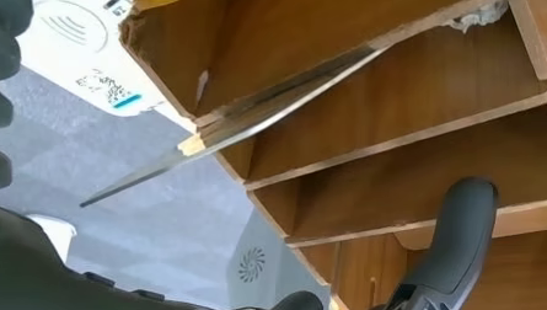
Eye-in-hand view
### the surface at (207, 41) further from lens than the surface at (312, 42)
Yes.

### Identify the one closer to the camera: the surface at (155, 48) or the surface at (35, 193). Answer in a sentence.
The surface at (155, 48) is closer.

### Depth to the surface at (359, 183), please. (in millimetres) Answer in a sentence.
It's 171 mm away.

